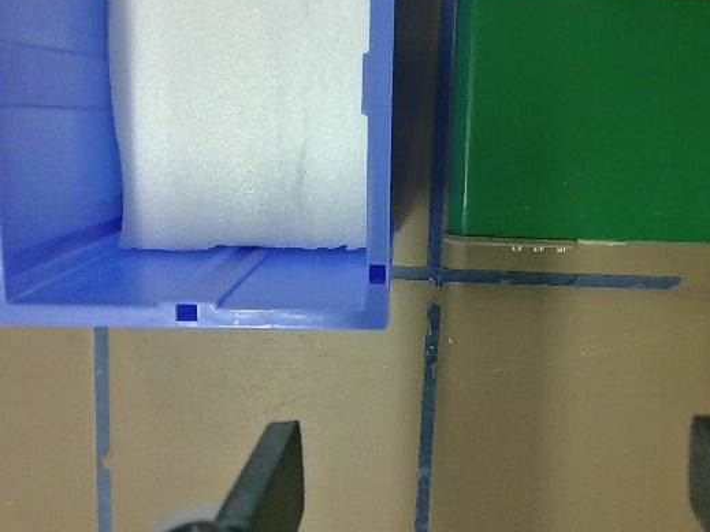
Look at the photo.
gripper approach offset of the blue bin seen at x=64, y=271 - 0.20 meters
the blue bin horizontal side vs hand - left
